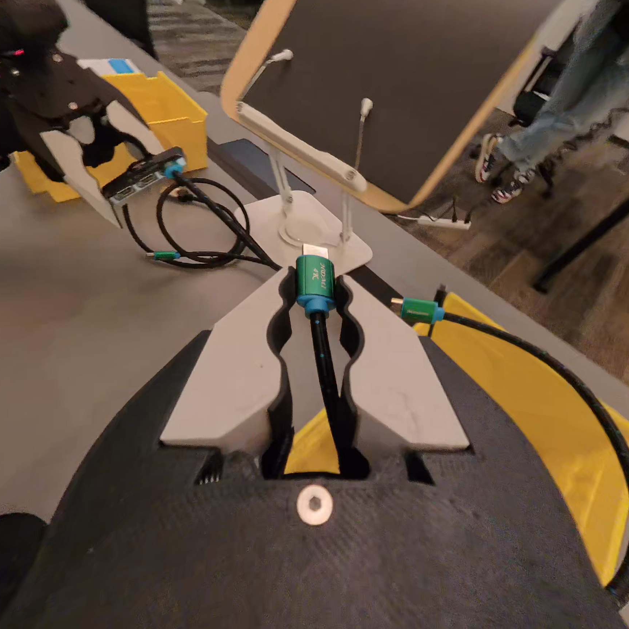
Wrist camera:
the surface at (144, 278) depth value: 41.9 centimetres
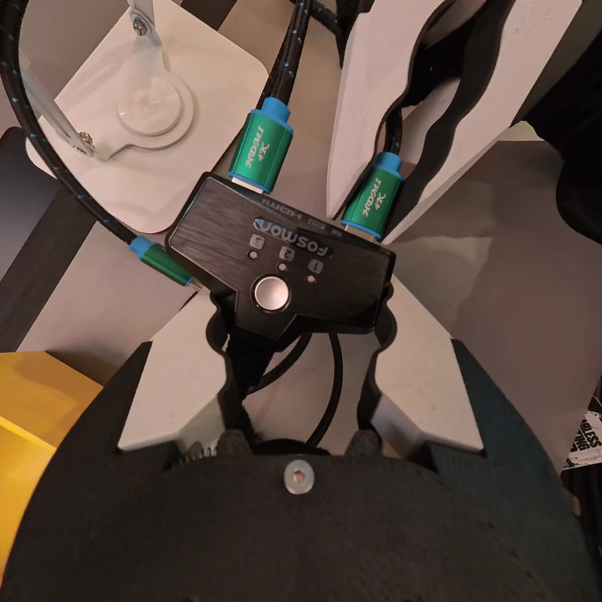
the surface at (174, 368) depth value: 7.7 centimetres
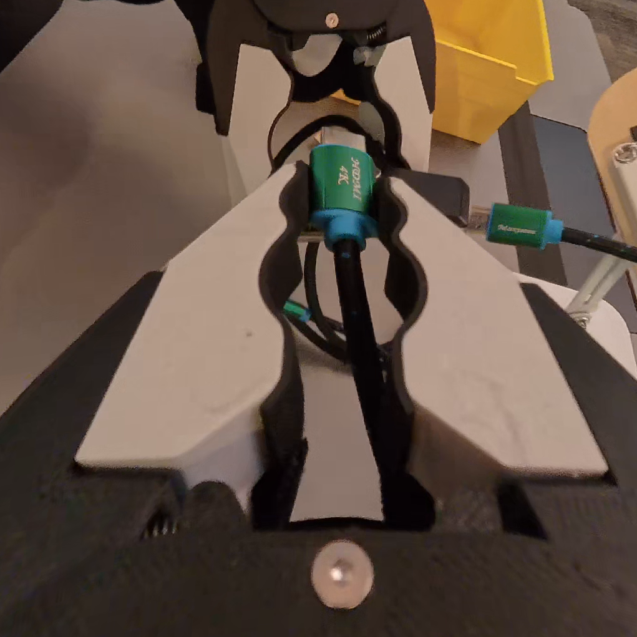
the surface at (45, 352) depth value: 32.4 centimetres
